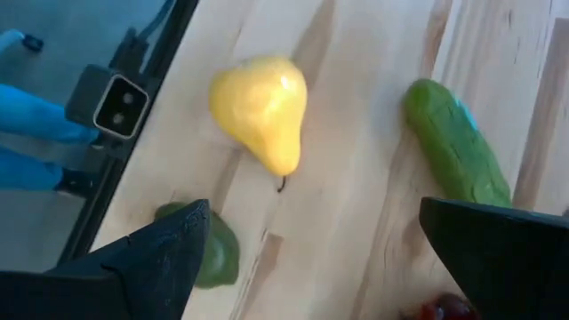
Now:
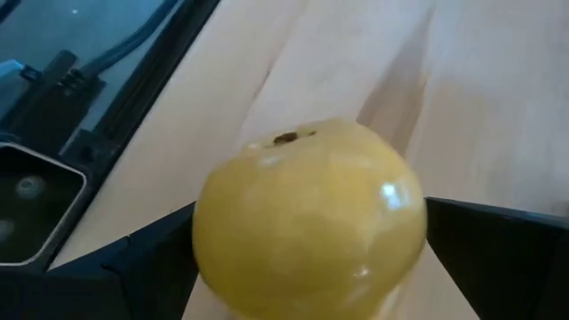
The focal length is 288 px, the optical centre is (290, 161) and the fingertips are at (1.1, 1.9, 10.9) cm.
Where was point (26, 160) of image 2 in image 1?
[125, 85]
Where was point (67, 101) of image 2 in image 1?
[134, 56]
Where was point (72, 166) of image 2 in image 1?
[142, 89]
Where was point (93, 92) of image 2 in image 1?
[144, 49]
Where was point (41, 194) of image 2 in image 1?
[131, 102]
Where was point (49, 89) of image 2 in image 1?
[127, 49]
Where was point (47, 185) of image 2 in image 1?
[133, 98]
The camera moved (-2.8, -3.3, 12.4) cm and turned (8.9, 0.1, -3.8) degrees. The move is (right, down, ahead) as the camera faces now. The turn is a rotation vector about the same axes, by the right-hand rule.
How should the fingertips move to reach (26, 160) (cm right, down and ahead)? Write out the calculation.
In image 1: (125, 85)
Lens distortion: small
Without the rotation = (125, 85) rotated by (-8.9, -0.1, 3.8) degrees = (133, 121)
Shift in x = 133 − 26 = 107 px
Pixels from centre = 133 − 290 = -157 px
Depth = (focal length × move right − pixels from centre × move ahead) / shift = (288 × (-2.8) − (-157) × 12.4) / 107 = (-806.4 − (-1946.8)) / 107 = 1140.4 / 107 = 10.7 cm
Right of the camera ≈ -10.0 cm
Down from the camera ≈ 0.0 cm
Offset = (right, down, depth) − fingertips = (-10.0, 0.0, 10.7) − (1.1, 1.9, 10.9) = (-11.1, -1.9, -0.2) cm
Between the fingers? no
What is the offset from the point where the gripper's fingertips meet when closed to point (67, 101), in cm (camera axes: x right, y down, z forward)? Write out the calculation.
In image 1: (134, 56)
Lens distortion: small
Without the rotation = (134, 56) rotated by (-8.9, -0.1, 3.8) degrees = (146, 95)
Shift in x = 146 − 67 = 79 px
Pixels from centre = 146 − 290 = -144 px
Depth = (focal length × move right − pixels from centre × move ahead) / shift = (288 × (-2.8) − (-144) × 12.4) / 79 = (-806.4 − (-1785.6)) / 79 = 979.2 / 79 = 12.4 cm
Right of the camera = (x − centre x) × depth / focal length = (67 − 290) × 12.4 / 288 = -9.6 cm
Down from the camera = (y − centre y) × depth / focal length = (101 − 161) × 12.4 / 288 = -2.6 cm
Offset = (right, down, depth) − fingertips = (-9.6, -2.6, 12.4) − (1.1, 1.9, 10.9) = (-10.7, -4.5, 1.5) cm
Between the fingers? no
